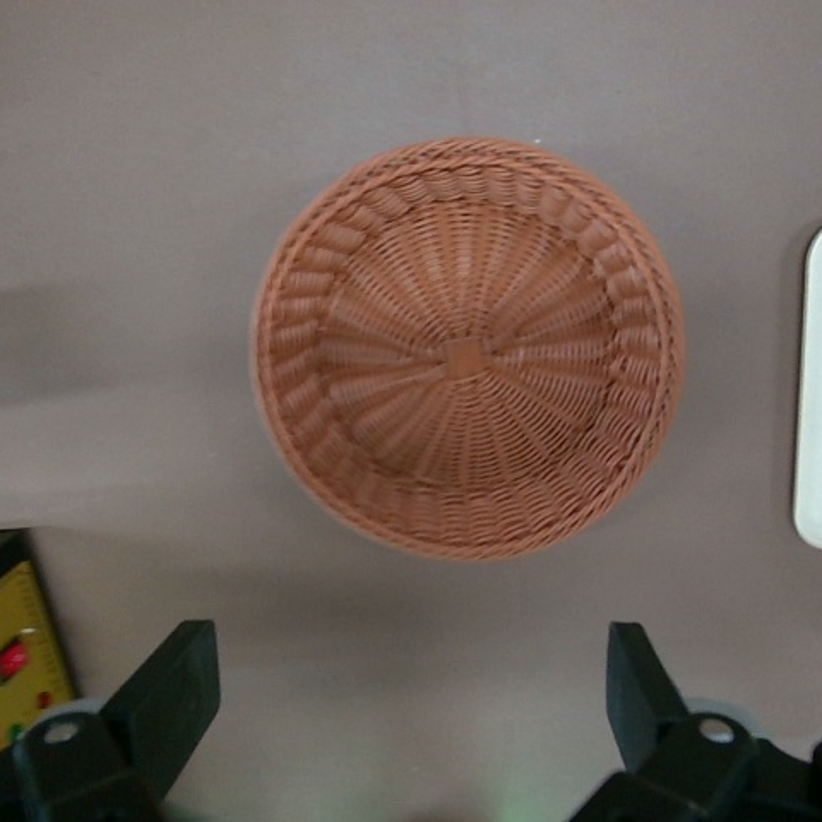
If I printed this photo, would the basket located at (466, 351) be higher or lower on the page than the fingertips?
Higher
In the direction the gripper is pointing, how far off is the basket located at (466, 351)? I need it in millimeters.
341 mm
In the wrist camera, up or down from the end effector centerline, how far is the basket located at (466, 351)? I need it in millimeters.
Up 47 mm
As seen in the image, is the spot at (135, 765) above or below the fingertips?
Below
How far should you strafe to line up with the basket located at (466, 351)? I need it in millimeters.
Right 14 mm
